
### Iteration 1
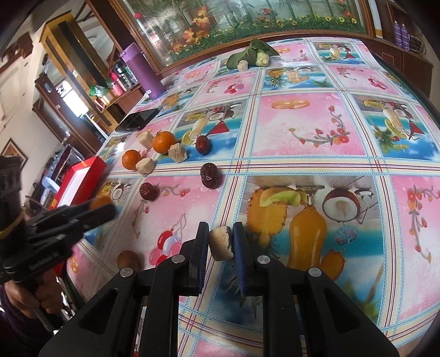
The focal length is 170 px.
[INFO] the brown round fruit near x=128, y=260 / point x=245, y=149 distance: 16.7 centimeters

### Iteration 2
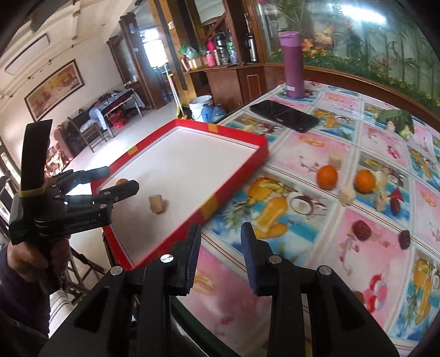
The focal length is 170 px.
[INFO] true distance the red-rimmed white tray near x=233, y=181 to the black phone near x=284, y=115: 24.7 centimeters
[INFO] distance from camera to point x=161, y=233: 20.2 centimeters
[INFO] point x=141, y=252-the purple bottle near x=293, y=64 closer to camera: point x=141, y=252
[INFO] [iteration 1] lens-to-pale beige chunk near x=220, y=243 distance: 10.6 centimeters
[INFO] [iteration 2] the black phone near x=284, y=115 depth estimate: 34.9 centimeters

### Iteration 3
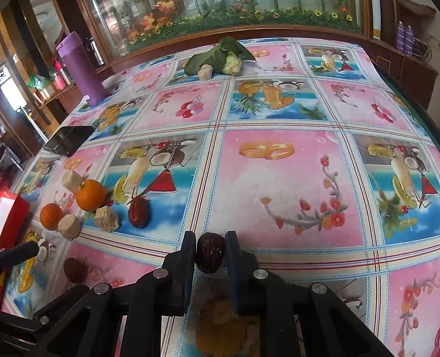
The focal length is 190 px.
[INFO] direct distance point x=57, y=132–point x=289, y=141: 49.0 centimeters

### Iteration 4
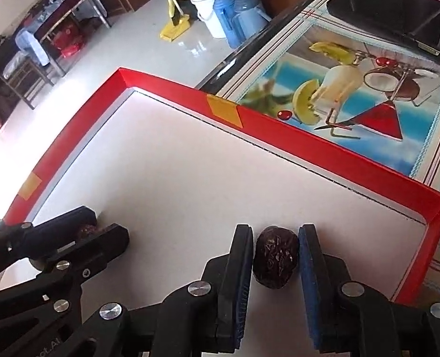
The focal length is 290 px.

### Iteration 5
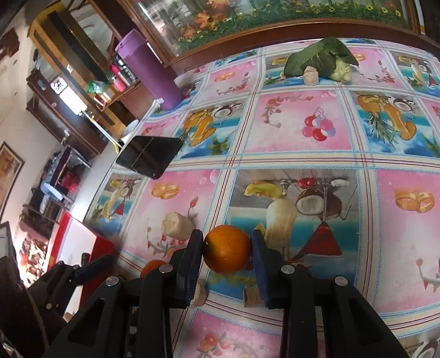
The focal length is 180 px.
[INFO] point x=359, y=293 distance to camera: 4.9 centimeters
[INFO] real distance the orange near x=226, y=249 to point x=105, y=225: 26.2 centimeters
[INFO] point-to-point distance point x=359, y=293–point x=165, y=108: 46.2 centimeters
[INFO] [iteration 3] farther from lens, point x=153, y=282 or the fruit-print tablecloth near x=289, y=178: the fruit-print tablecloth near x=289, y=178

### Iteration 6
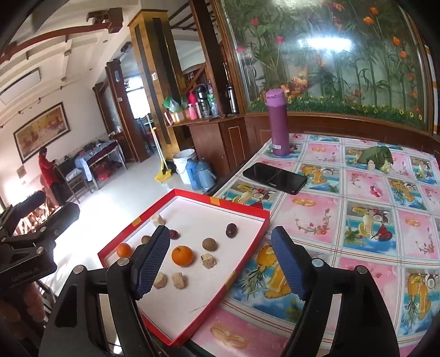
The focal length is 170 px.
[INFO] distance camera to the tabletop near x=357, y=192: 30.2 centimeters
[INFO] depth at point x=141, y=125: 356.0 centimeters
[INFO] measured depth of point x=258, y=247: 27.3 centimeters
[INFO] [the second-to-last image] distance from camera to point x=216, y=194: 19.4 centimeters
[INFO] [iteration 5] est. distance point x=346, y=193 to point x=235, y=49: 116.0 centimeters
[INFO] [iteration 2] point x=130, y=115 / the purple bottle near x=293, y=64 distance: 423.0 centimeters
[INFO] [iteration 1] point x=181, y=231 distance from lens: 15.1 centimeters
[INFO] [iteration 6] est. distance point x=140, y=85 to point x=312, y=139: 465.0 centimeters
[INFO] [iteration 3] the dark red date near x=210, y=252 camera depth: 11.2 centimeters
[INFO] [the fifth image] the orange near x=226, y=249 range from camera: 10.6 centimeters
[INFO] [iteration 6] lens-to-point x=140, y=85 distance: 364.2 centimeters
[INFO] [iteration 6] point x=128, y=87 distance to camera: 321.8 centimeters
